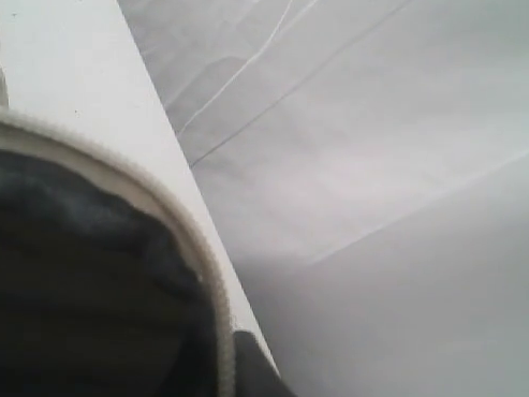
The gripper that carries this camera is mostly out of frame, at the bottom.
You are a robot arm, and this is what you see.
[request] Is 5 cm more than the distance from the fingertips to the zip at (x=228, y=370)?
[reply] yes
